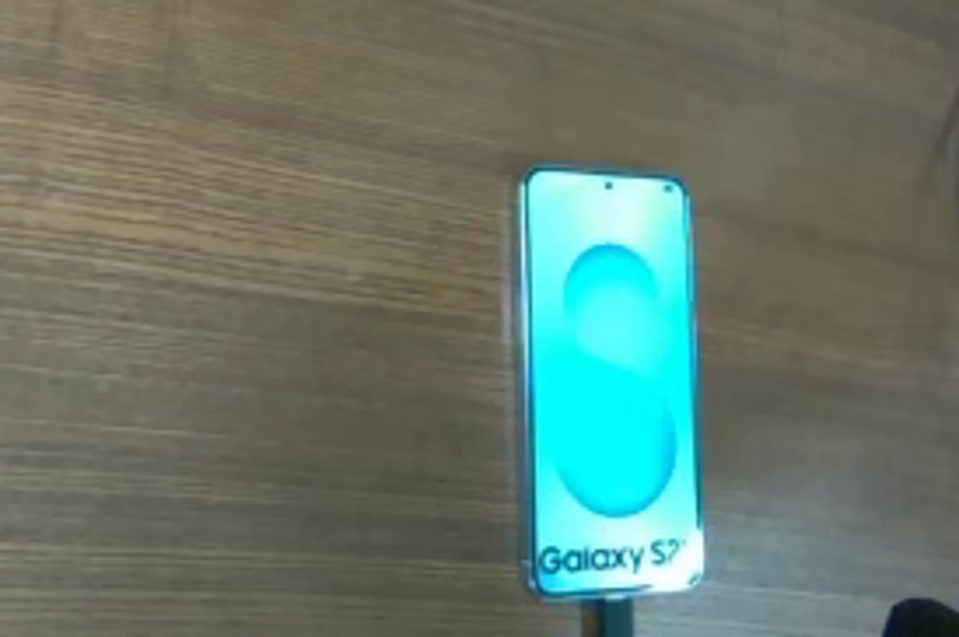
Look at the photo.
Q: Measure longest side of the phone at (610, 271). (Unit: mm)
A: 147 millimetres
